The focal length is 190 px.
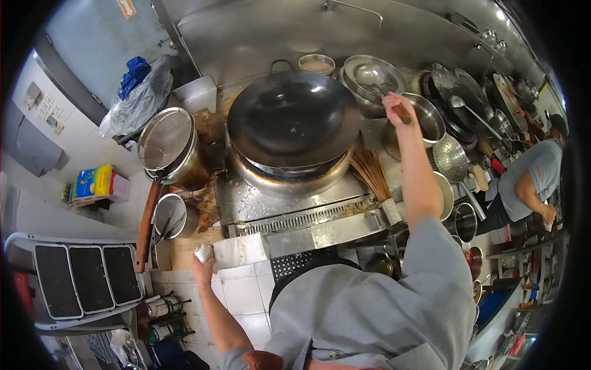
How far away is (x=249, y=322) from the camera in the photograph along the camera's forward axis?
112.5cm

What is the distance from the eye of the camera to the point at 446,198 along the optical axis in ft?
1.740

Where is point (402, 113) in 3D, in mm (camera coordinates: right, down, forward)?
(257, -163, 339)

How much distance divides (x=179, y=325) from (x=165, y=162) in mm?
1267

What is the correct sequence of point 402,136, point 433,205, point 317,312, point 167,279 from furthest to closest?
point 167,279 > point 402,136 > point 433,205 > point 317,312

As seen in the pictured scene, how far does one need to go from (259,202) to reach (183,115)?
1.414 ft

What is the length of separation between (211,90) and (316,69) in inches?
22.19

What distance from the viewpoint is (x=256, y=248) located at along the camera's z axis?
57.9 cm

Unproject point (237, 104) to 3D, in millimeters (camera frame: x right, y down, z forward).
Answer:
(-172, -288, 602)

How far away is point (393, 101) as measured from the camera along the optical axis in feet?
1.244

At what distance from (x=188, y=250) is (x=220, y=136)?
0.489 meters

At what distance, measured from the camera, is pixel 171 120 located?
1.792 feet

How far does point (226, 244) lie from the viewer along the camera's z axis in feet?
1.915

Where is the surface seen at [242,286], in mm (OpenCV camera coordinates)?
(-314, 709, 1192)

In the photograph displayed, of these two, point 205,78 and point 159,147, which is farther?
point 205,78

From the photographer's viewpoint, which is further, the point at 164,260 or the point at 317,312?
the point at 164,260

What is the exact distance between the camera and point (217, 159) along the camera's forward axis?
0.744m

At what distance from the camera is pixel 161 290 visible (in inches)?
44.74

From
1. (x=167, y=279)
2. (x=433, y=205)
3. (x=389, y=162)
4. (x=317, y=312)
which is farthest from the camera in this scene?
(x=167, y=279)

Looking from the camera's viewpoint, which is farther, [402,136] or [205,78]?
[205,78]

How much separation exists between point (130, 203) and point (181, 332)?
124.3 cm

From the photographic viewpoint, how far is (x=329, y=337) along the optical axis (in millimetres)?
177

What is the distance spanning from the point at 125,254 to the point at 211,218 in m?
0.760
